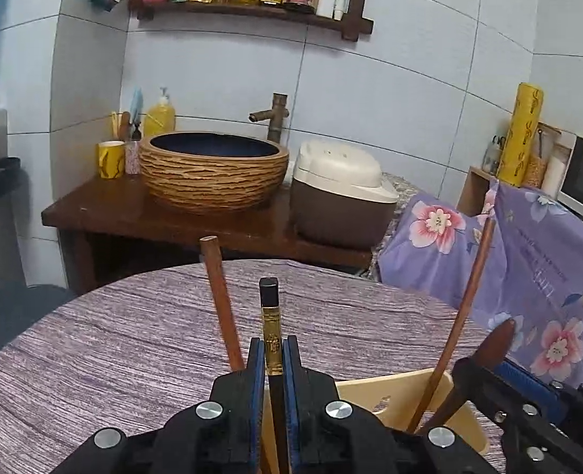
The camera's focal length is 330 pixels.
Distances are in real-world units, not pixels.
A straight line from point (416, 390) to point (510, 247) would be 33.7 in long.
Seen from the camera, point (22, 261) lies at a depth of 29.2 in.
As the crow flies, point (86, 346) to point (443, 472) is 15.7 in.
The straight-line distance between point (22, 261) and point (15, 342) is 25.4 in.
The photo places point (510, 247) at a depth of 32.6 in.
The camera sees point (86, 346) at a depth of 12.8 in.
